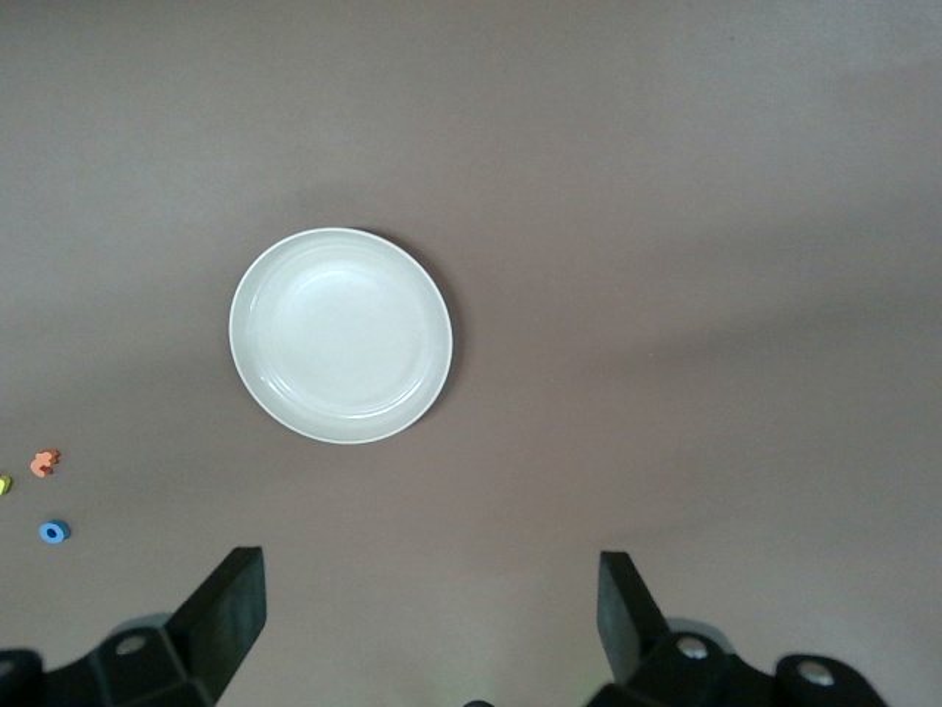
[INFO] gripper advance to level with the beige plate at (x=340, y=335) (centimeters): 36.6
[INFO] the beige plate at (x=340, y=335) L/R: left
